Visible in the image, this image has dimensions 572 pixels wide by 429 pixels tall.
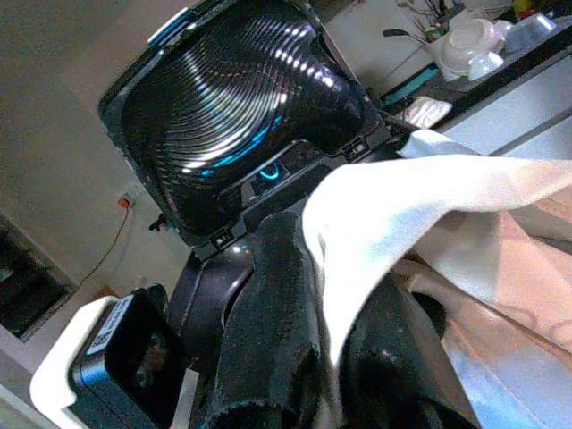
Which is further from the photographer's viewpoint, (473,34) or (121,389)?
(473,34)

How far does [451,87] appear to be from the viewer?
3.061ft

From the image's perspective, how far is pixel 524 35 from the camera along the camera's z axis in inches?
31.60

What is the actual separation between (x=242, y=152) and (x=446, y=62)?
61.6 centimetres

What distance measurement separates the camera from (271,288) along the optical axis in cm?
6.3

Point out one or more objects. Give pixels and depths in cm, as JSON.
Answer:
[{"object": "white cloth", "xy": [401, 206], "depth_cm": 6.5}]

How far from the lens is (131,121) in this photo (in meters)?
0.708

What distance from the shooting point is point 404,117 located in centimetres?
96.4

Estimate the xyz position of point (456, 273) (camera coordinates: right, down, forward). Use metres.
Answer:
(0.043, 0.016, 0.088)

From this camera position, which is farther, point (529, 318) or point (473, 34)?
point (473, 34)

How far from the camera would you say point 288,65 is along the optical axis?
0.642 m

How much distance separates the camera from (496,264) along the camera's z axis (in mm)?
86

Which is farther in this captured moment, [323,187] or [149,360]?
[149,360]

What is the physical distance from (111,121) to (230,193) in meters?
0.273

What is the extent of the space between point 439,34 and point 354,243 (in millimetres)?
1436

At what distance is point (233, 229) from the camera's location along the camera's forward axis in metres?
0.775

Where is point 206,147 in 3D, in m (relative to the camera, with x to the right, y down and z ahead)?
(-0.146, -0.119, 0.696)

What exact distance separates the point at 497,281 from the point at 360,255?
0.045 metres
